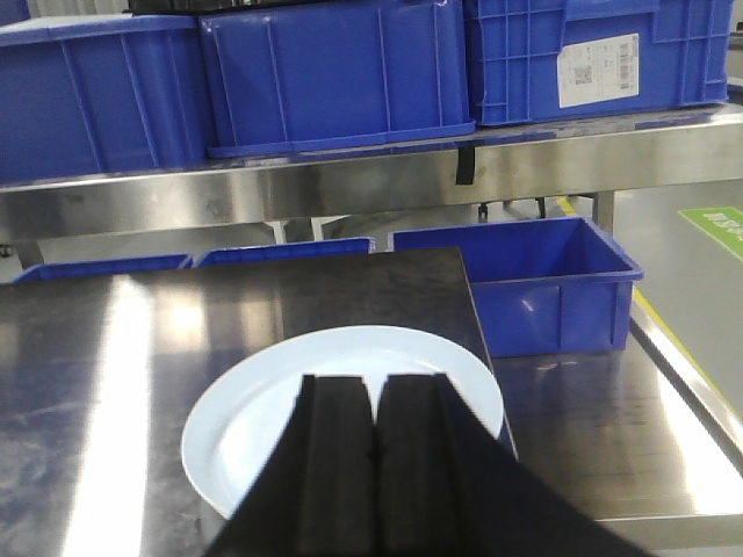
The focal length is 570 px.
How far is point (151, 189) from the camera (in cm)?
60.5
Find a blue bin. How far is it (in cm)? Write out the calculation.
Position in the image: (360, 72)
Edges: (210, 85), (465, 63)
Apparent size = sqrt((465 - 210)**2 + (85 - 63)**2) = 256 px
True size ~ 32.7 cm
Depth = focal length * true size / apparent size = 570 * 32.7 / 256 = 72.8 cm
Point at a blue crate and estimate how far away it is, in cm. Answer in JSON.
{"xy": [550, 281], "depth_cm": 106.8}
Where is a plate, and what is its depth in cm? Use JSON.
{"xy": [233, 429], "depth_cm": 36.0}
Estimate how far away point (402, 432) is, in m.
0.096
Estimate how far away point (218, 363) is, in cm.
44.3
